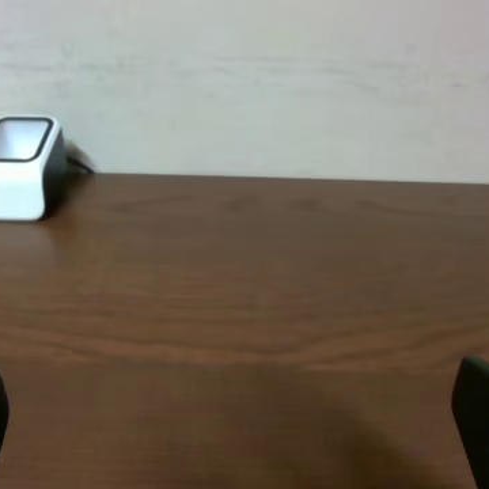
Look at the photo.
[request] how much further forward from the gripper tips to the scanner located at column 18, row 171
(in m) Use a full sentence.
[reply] Depth-wise, along the approach, the scanner located at column 18, row 171 lies in front of the fingers by 0.381m.
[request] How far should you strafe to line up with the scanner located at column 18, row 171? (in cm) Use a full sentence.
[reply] To line the gripper up with the scanner located at column 18, row 171, it needs to move 21.7cm left.
